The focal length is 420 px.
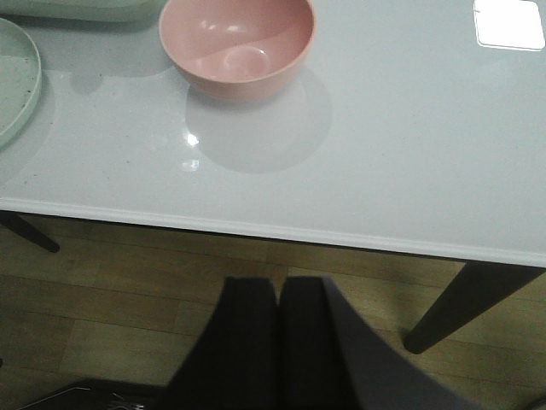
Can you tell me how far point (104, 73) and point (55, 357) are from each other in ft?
2.89

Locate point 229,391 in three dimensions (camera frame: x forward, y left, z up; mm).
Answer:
(69, 7, -32)

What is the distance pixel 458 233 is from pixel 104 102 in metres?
0.33

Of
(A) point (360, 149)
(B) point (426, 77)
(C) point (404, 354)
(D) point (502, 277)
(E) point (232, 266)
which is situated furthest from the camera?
(E) point (232, 266)

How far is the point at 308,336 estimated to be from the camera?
0.282ft

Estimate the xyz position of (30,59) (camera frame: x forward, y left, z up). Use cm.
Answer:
(40.3, 22.8, 12.9)

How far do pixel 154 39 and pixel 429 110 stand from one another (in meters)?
0.28

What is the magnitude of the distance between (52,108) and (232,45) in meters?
0.18

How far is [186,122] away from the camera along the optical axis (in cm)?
38.6

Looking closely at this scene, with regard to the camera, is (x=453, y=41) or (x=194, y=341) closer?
(x=453, y=41)

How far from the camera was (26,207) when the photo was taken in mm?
346

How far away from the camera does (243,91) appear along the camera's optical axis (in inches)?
13.87

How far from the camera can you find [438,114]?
38.8 cm

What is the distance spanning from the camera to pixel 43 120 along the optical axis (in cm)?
38.5

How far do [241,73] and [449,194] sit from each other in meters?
0.22

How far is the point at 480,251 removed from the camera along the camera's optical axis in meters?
0.33

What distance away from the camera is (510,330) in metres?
1.03

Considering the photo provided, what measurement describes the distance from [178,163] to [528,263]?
0.955ft

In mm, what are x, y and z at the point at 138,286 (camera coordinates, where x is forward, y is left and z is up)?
(1107, 345, -239)

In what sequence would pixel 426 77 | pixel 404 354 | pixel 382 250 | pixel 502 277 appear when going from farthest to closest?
pixel 404 354, pixel 502 277, pixel 426 77, pixel 382 250

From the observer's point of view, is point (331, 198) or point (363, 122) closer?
point (331, 198)

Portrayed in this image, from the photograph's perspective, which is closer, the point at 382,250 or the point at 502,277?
the point at 382,250

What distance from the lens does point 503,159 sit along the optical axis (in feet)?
1.20
